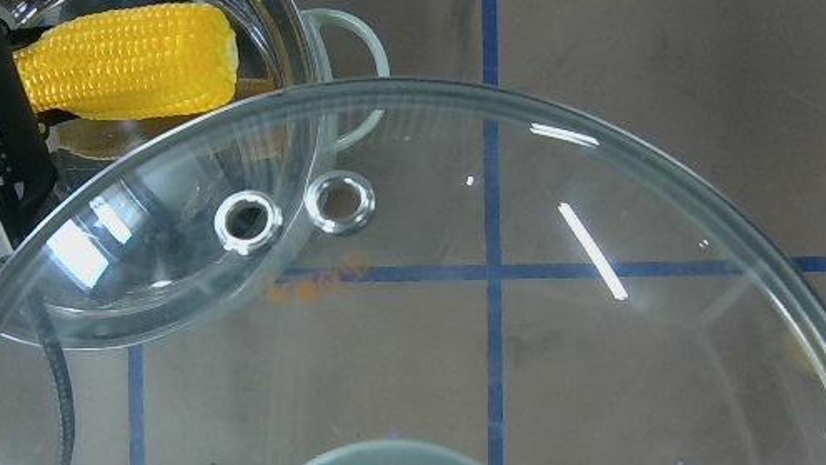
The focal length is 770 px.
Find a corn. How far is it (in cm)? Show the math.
Location: (162, 60)
Endpoints: (120, 10), (132, 117)
Apparent size = √((132 - 120)² + (117 - 10)²) = 108 px
Real size ≈ 5.0 cm
Depth = focal length × real size / apparent size = 770 × 5.0 / 108 = 35.6 cm
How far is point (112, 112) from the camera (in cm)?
37.5
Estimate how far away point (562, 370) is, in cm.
49.5
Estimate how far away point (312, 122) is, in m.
0.221
